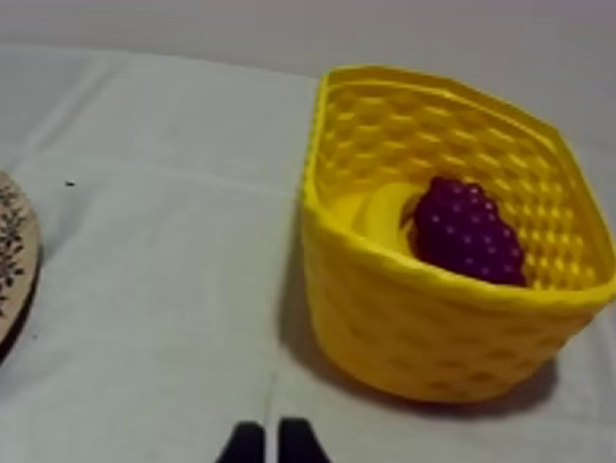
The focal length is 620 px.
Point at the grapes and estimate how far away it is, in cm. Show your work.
Pixel: (467, 230)
Edge pixels: (412, 214), (518, 243)
Size in the image = √((518 − 412)² + (243 − 214)²) = 110 px
Actual size ≈ 7.5 cm
Depth = focal length × actual size / size in the image = 620 × 7.5 / 110 = 42.3 cm
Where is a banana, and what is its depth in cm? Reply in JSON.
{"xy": [377, 214], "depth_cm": 41.6}
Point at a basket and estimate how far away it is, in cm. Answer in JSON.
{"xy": [410, 333], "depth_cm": 28.8}
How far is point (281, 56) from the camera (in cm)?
61.8
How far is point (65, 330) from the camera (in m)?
0.342
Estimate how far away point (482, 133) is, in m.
0.426
